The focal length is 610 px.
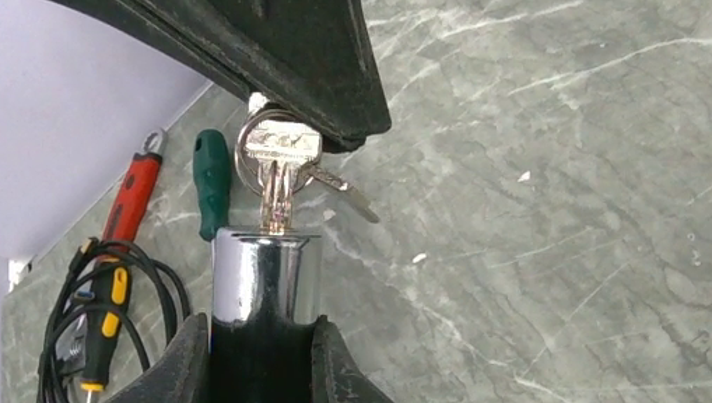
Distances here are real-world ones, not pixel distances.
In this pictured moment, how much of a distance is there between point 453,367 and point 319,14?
8.04 inches

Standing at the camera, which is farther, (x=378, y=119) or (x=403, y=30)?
(x=403, y=30)

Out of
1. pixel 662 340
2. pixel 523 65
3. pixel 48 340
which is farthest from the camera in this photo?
pixel 48 340

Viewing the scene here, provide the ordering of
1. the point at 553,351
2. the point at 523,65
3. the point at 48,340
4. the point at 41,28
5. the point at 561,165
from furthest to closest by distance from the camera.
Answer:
the point at 41,28
the point at 48,340
the point at 523,65
the point at 561,165
the point at 553,351

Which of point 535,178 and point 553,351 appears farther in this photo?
point 535,178

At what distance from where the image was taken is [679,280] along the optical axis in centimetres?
25.4

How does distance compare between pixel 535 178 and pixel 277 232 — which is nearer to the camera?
pixel 277 232

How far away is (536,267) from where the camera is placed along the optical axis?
11.38 inches

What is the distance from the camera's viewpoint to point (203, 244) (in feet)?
1.444

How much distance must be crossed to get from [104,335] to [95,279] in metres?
0.045

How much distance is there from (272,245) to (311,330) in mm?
22

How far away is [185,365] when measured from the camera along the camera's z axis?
104 millimetres

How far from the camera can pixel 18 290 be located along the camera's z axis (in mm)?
588

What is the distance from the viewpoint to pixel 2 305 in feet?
1.963

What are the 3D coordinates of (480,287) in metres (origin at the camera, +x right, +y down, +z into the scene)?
(0.060, 0.043, 0.301)

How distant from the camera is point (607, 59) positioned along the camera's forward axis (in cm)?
31.3

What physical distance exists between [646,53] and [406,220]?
0.139 m

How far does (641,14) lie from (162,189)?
0.363 meters

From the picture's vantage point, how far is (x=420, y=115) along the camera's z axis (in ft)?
1.208

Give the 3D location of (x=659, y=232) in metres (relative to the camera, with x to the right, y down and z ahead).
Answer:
(0.127, 0.014, 0.266)

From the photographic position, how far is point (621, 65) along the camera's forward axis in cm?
30.8

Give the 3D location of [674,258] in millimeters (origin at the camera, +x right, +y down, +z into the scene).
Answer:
(130, 24, 259)
